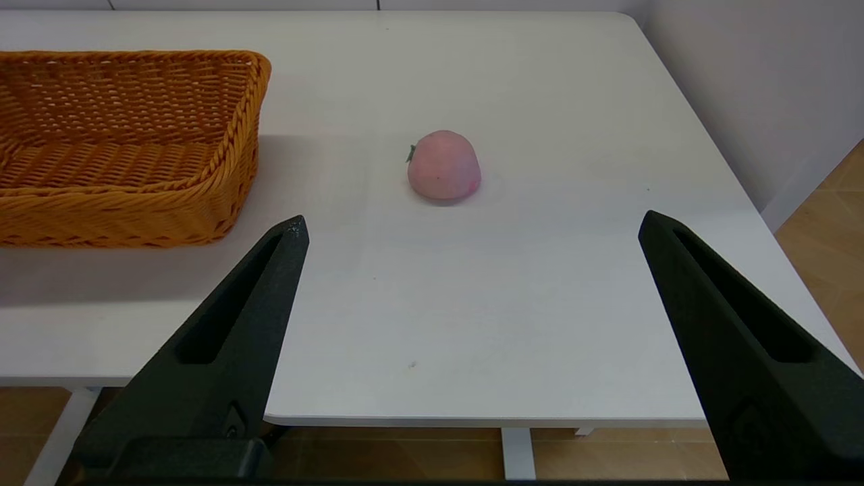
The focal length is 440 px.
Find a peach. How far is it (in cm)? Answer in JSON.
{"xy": [443, 165], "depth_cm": 38.8}
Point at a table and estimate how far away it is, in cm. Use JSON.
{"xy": [472, 304], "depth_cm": 34.1}
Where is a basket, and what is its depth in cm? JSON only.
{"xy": [135, 203], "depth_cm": 30.7}
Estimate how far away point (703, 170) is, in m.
0.439
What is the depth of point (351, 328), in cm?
32.9
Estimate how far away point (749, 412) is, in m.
0.078
